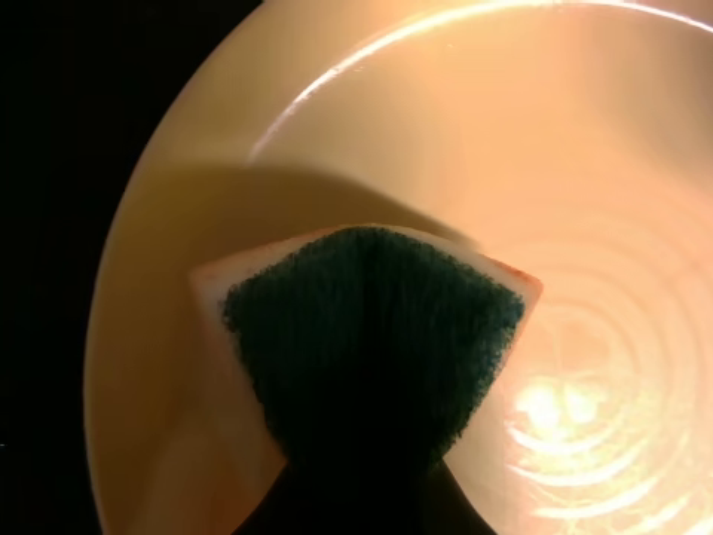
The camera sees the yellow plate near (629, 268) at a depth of 98 mm.
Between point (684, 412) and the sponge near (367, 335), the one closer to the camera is the sponge near (367, 335).
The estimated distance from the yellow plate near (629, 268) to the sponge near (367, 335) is 62 mm.
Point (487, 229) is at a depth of 101 mm.
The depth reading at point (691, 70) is 97 mm.
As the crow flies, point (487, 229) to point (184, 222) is 62 mm.
